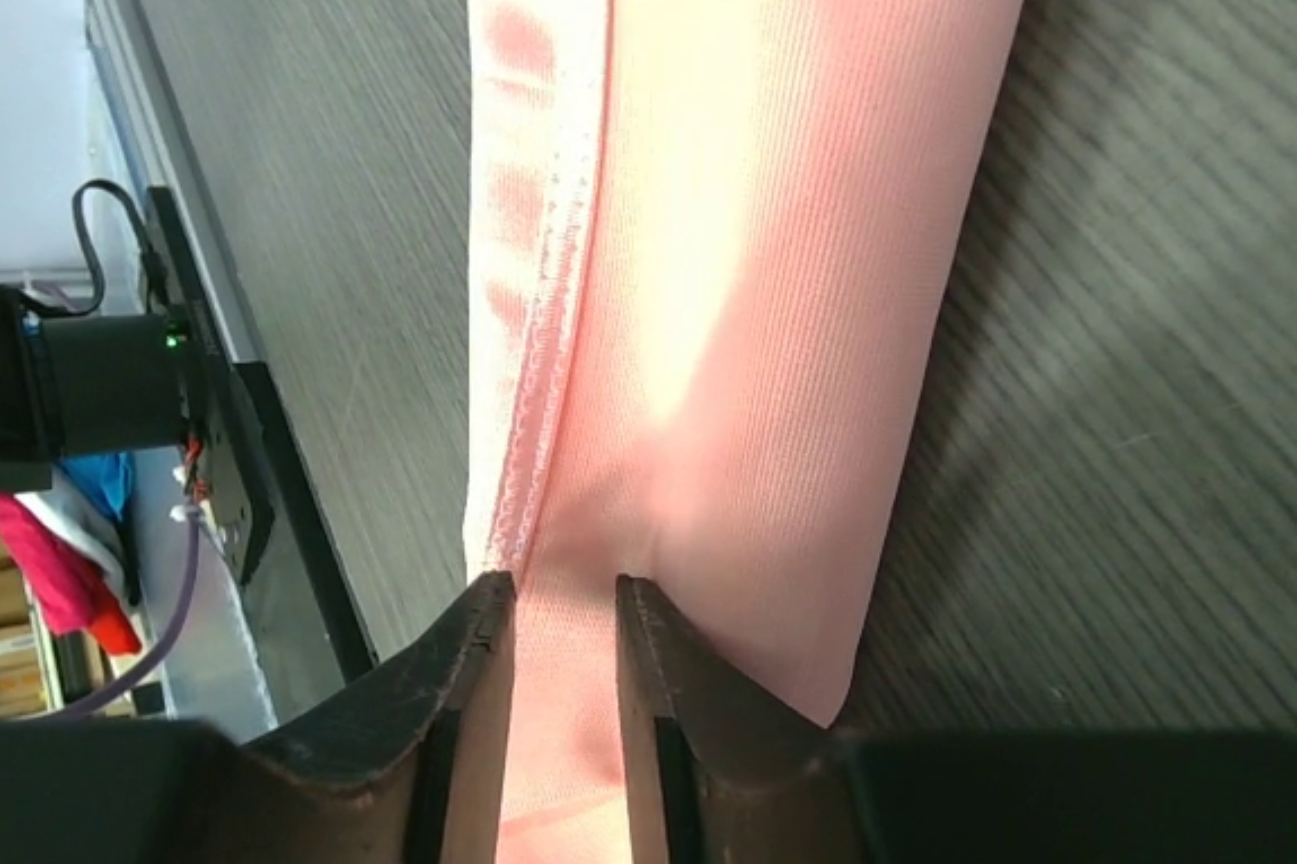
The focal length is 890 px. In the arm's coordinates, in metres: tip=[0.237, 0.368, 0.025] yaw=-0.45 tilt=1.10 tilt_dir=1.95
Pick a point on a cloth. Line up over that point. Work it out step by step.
Cloth: pixel (727, 145)
Spot straight below the gripper: (570, 593)
Gap right in the picture ≈ 0.033 m
Gap up in the picture ≈ 0.068 m
Picture right, in the arm's axes = (cos(yaw), sin(yaw)) = (cos(-0.45), sin(-0.45)) = (0.900, -0.435)
Picture up, in the arm's axes = (-sin(yaw), cos(yaw)) = (0.435, 0.900)
Move = gap right × picture right + gap up × picture up = 0.033 × (0.900, -0.435) + 0.068 × (0.435, 0.900) = (0.059, 0.047) m
Target = tip + move = (0.237, 0.368) + (0.059, 0.047) = (0.296, 0.415) m
Length of the move = √(0.059² + 0.047²) = 0.075 m
Already lined up (within 0.02 m)? 0.075 ≥ 0.02, so no
